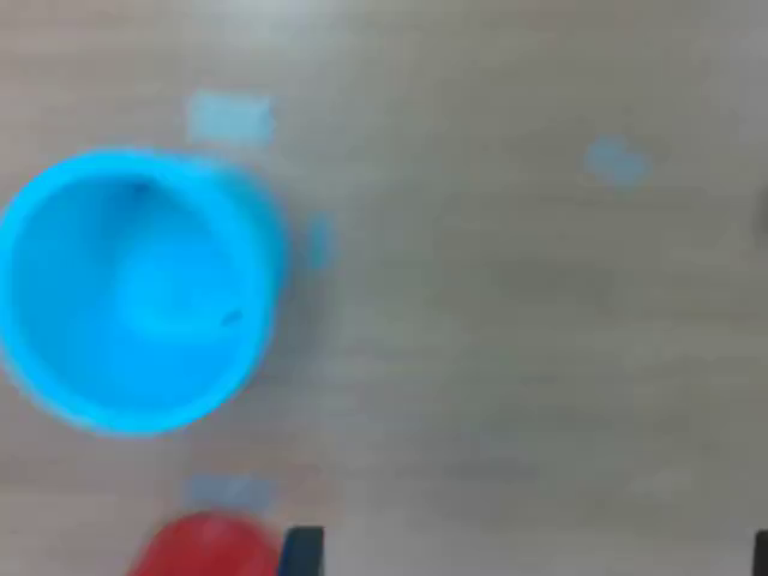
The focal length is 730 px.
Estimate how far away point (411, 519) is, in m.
0.36
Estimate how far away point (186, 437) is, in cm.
35.5
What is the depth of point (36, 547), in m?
0.38
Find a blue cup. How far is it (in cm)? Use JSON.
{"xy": [142, 258], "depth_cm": 32.3}
